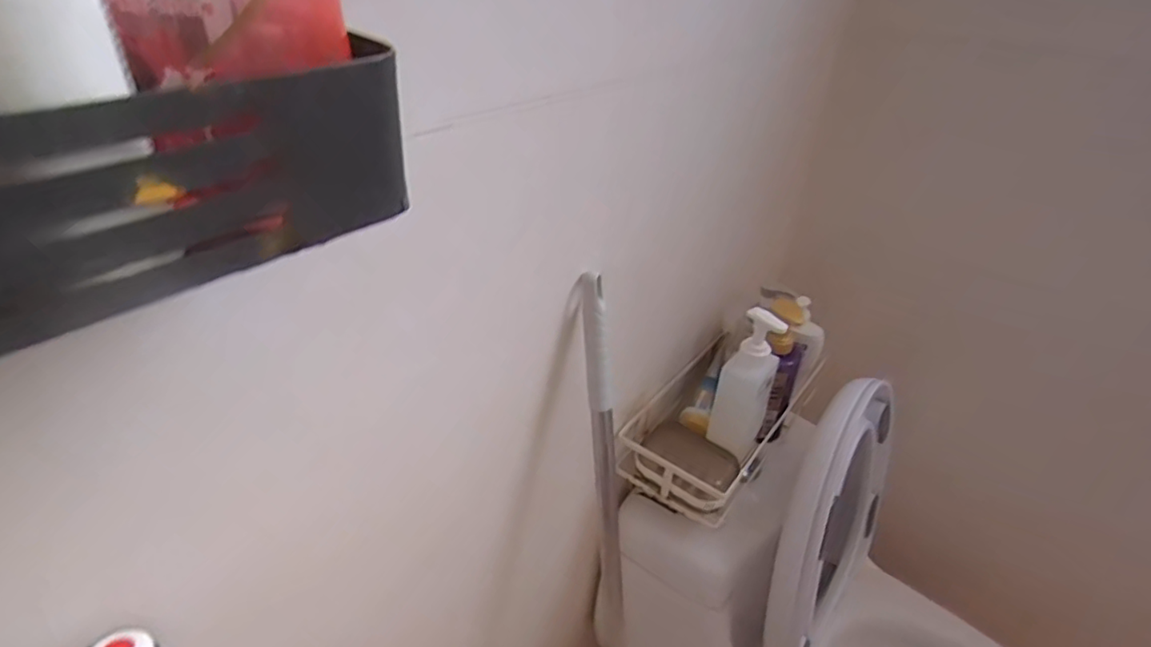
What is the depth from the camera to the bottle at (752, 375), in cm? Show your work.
Edge pixels: (765, 309), (728, 451)
Real span across the line of sight ≈ 18.7 cm
Apparent span = sqrt((765 - 728)^2 + (451 - 309)^2) = 147 px
Focal length ≈ 590 px
Depth = focal length * real span / apparent span = 590 * 18.7 / 147 = 75.1 cm
